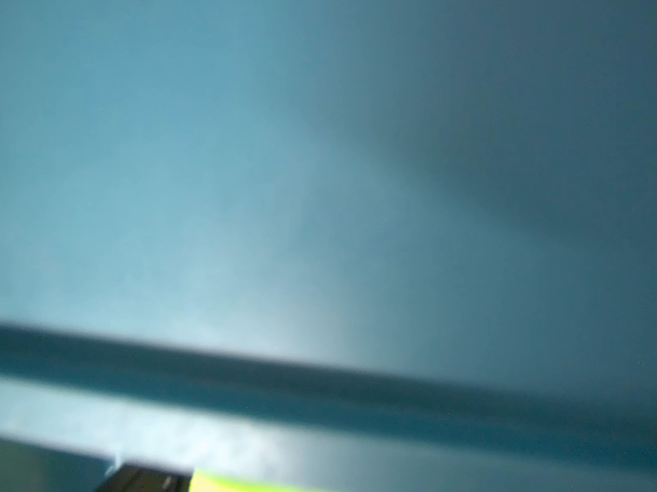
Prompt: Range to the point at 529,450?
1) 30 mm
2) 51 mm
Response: 1

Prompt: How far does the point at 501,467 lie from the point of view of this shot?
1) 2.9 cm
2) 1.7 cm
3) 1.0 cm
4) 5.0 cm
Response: 1

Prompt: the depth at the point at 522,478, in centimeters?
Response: 2.9 cm

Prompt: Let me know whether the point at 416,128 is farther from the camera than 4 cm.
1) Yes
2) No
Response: 2

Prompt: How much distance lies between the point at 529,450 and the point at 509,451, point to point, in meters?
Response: 0.002 m

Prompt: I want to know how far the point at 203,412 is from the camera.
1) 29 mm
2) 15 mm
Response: 1

